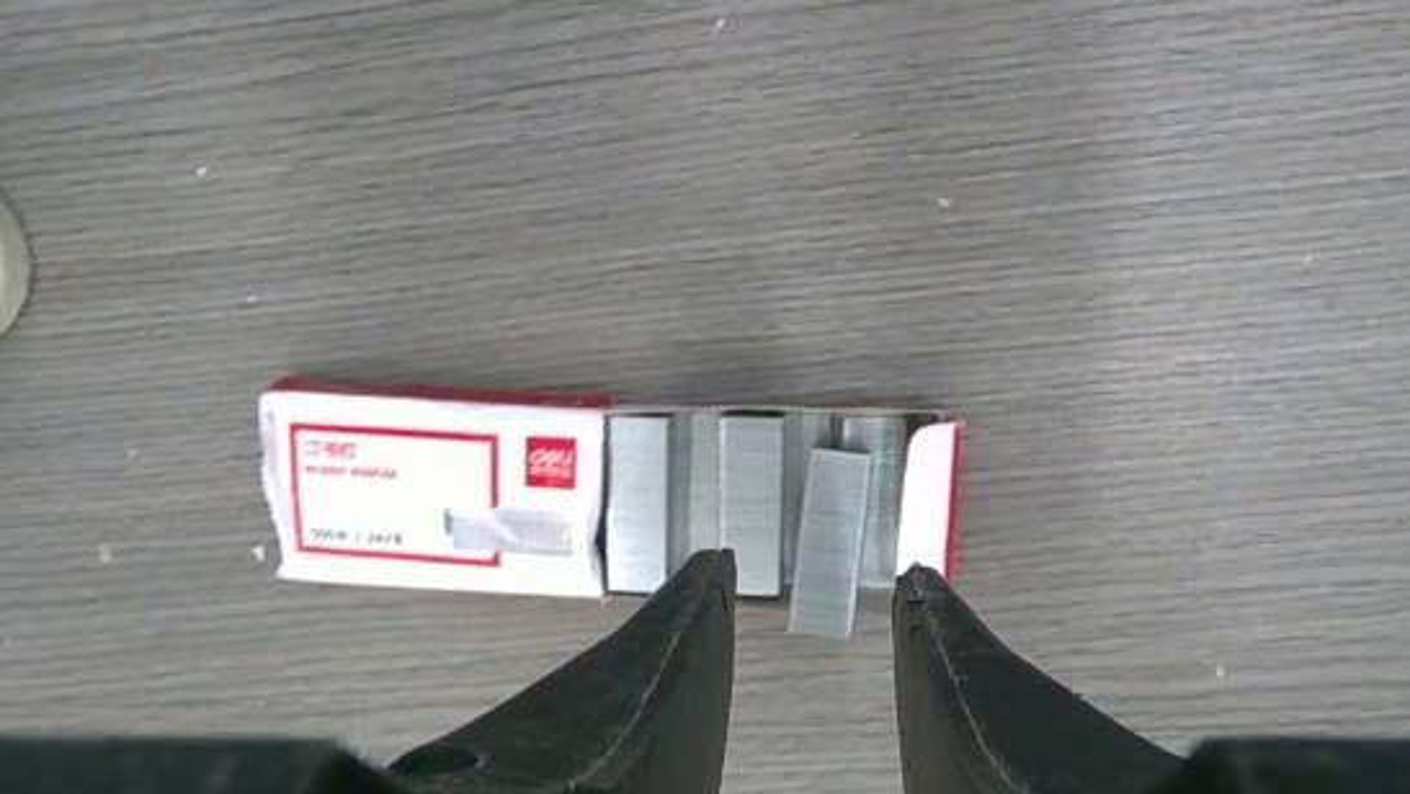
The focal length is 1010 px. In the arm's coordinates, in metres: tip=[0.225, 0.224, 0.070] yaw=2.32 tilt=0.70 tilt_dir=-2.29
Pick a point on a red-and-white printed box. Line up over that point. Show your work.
Red-and-white printed box: at (449, 491)
Where the gripper would land: (835, 516)
Offset right in the image ≈ -0.075 m
Offset up in the image ≈ 0.004 m
Image right, in the arm's axes = (cos(yaw), sin(yaw)) = (cos(2.32), sin(2.32)) = (-0.681, 0.732)
Image up, in the arm's axes = (-sin(yaw), cos(yaw)) = (-0.732, -0.681)
Move = offset right × image right + offset up × image up = -0.075 × (-0.681, 0.732) + 0.004 × (-0.732, -0.681) = (0.048, -0.058) m
New position = tip + move = (0.225, 0.224) + (0.048, -0.058) = (0.273, 0.166) m
Distance to move = √(0.048² + (-0.058)²) = 0.075 m
Lined up already (within 0.02 m)? 0.075 ≥ 0.02, so no
